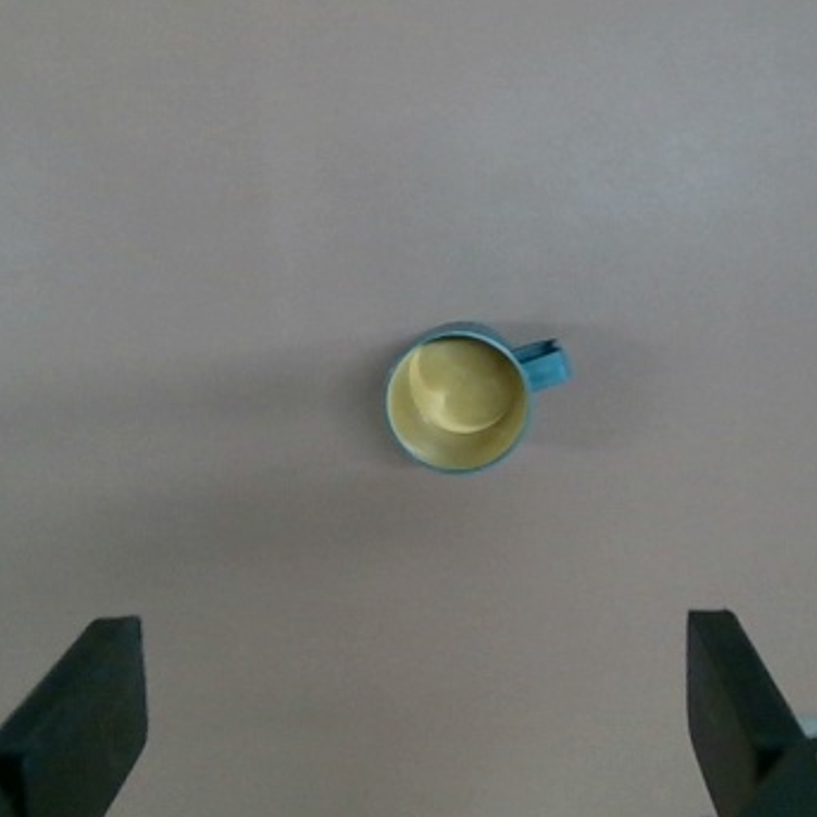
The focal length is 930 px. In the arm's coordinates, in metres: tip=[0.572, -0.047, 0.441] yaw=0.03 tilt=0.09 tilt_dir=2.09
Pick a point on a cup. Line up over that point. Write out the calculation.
Cup: pixel (463, 387)
Spot straight below the gripper: (483, 364)
Gap right in the picture ≈ -0.013 m
Gap up in the picture ≈ -0.015 m
Picture right, in the arm's axes = (cos(yaw), sin(yaw)) = (cos(0.03), sin(0.03)) = (1.000, 0.030)
Picture up, in the arm's axes = (-sin(yaw), cos(yaw)) = (-0.030, 1.000)
Move = gap right × picture right + gap up × picture up = -0.013 × (1.000, 0.030) + (-0.015) × (-0.030, 1.000) = (-0.013, -0.015) m
New position = tip + move = (0.572, -0.047) + (-0.013, -0.015) = (0.559, -0.062) m
Length of the move = √((-0.013)² + (-0.015)²) = 0.01985 m
Lined up already (within 0.02 m)? 0.01985 < 0.02, so yes
